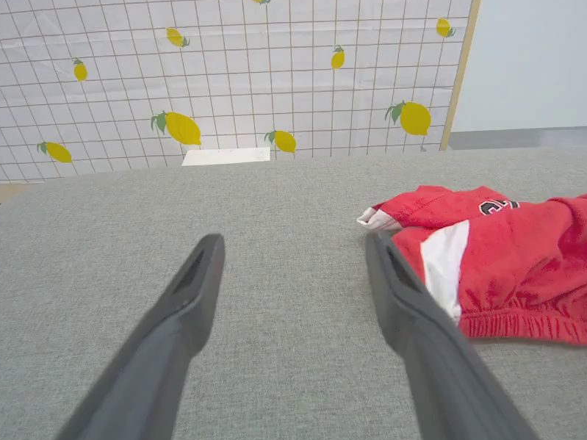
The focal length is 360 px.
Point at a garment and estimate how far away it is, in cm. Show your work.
Position in the image: (555, 261)
Endpoints: (562, 196), (567, 343)
Apparent size = sqrt((567 - 562)^2 + (343 - 196)^2) = 147 px
Physical size: about 9.1 cm
Distance = focal length * physical size / apparent size = 360 * 9.1 / 147 = 22.3 cm
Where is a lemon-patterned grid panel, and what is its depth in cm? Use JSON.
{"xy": [180, 64], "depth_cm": 81.4}
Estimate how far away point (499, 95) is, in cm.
106.8
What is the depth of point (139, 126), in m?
0.900
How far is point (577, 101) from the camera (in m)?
1.085
